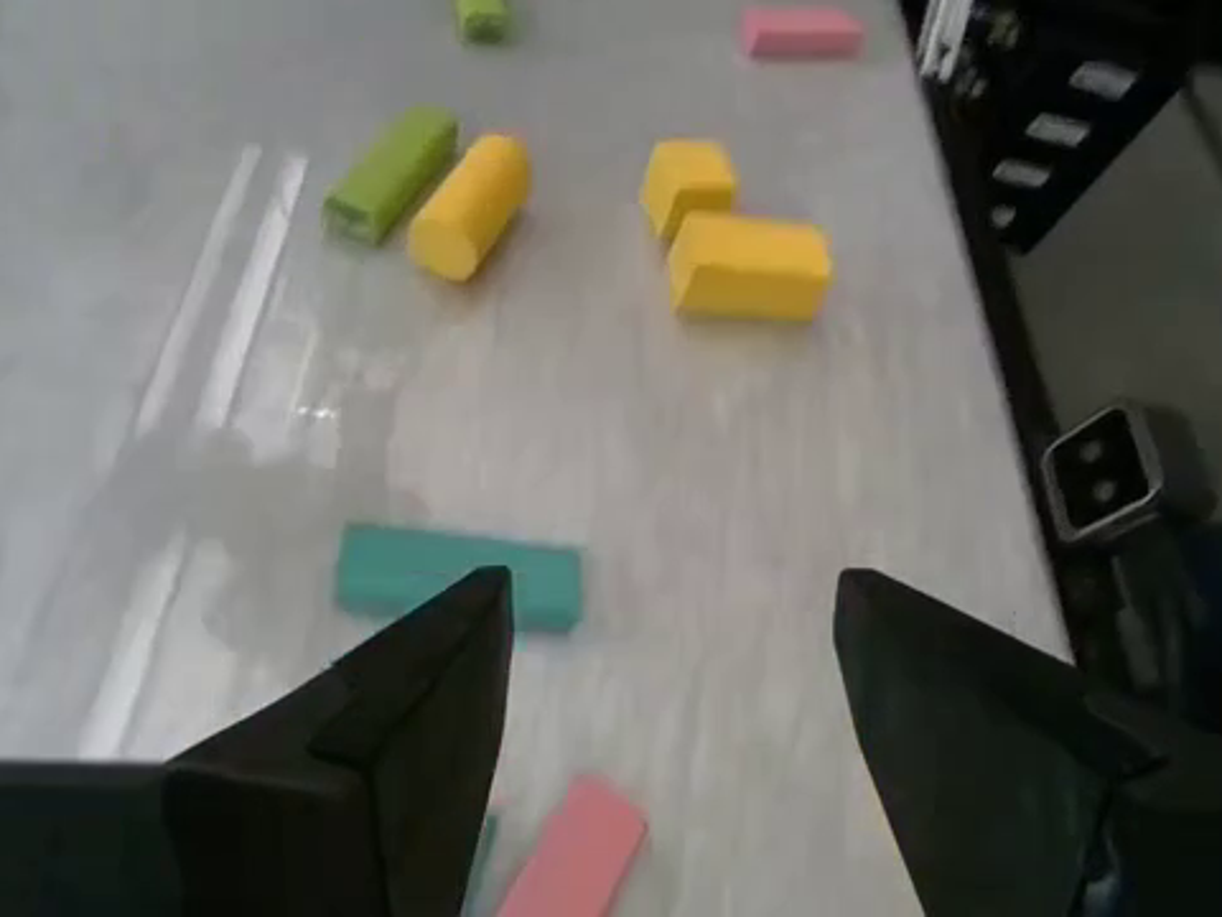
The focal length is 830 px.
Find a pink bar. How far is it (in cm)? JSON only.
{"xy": [571, 877], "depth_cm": 22.1}
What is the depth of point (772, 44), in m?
0.48
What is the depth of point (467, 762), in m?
0.09
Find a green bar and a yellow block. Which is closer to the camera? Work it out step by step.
Green bar: at (411, 151), depth ≈ 35.0 cm
Yellow block: at (456, 227), depth ≈ 31.2 cm
Compare the depths: 31.2 < 35.0
Closer: yellow block
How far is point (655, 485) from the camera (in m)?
0.31
